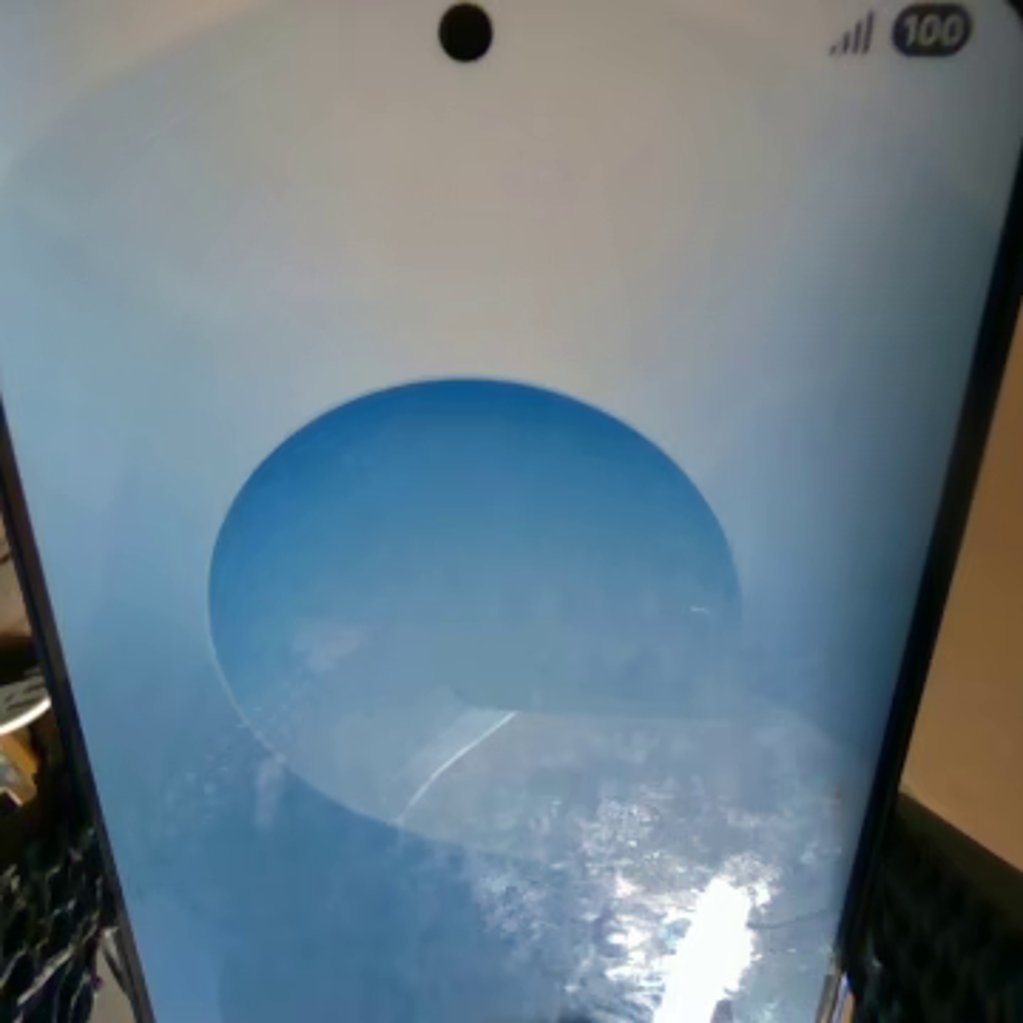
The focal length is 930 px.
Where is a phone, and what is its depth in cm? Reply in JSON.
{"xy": [487, 302], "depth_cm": 6.6}
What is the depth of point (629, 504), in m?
0.073
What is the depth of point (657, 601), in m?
0.076
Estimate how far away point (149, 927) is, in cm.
9.2
